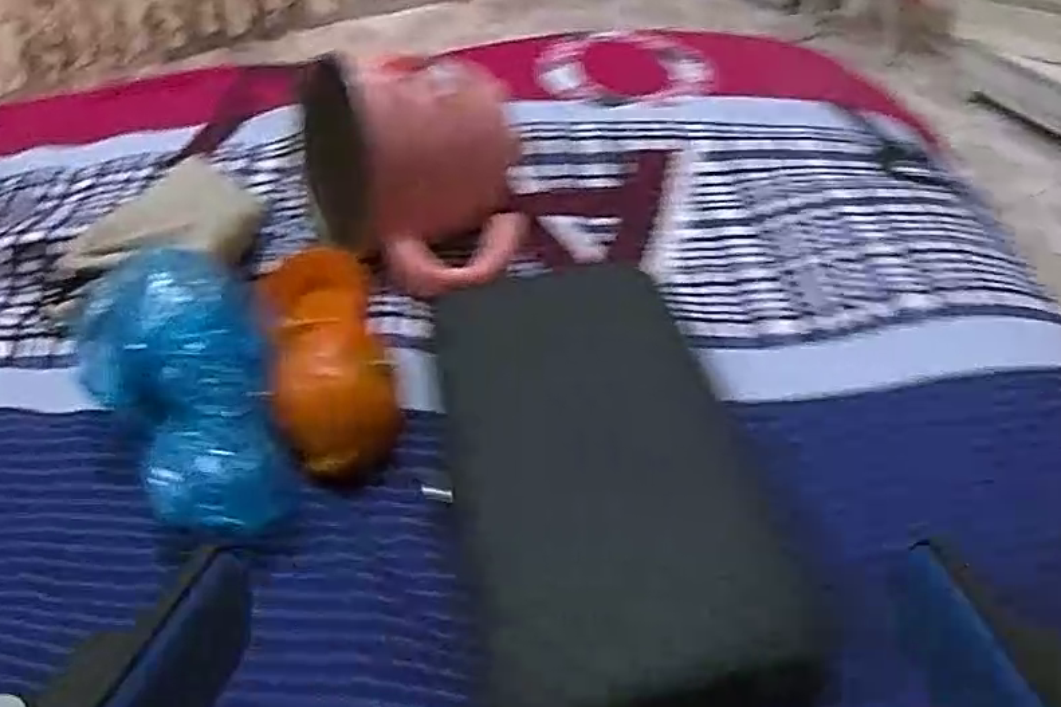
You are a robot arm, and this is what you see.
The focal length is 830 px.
Operator: Working rightmost-first in the camera view, which should be grasped before the other, the tipped pink mug or the crumpled blue wrapper near (x=191, y=373)?
Robot: the tipped pink mug
Operator: If a scanner bar swept this photo starting at its right side, which would it pass over later, the tipped pink mug or the crumpled blue wrapper near (x=191, y=373)?
Robot: the crumpled blue wrapper
Operator: If y grows downward from the top of the photo, does the orange wrapper near (x=331, y=360) have a smaller y than the tipped pink mug?
Robot: no
Operator: Does the orange wrapper near (x=331, y=360) come after or before the image centre in a right-to-left scan?
Robot: after
